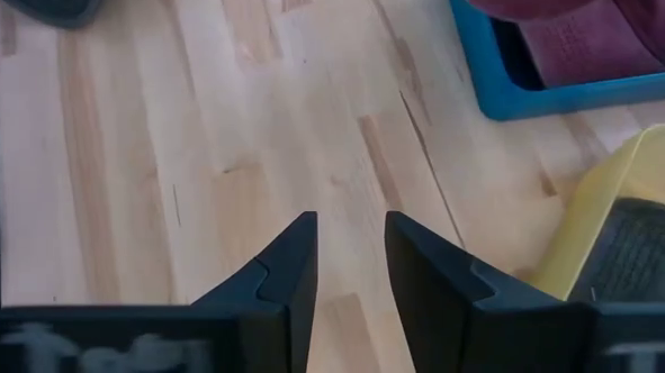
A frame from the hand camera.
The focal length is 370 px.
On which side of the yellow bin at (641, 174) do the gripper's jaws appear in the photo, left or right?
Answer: Left.
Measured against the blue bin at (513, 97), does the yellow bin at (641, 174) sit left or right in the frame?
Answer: Right.
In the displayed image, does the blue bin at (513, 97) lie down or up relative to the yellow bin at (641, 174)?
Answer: Up.
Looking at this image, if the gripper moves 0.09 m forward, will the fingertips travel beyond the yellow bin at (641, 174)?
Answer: No.
